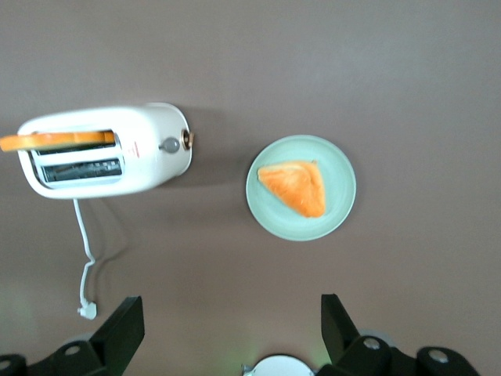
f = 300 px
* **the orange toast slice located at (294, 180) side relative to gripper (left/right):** Right
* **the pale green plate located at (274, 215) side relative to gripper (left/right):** Right
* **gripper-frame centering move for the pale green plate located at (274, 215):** Right 5 cm; down 6 cm
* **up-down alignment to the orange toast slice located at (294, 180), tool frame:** Up 2 cm
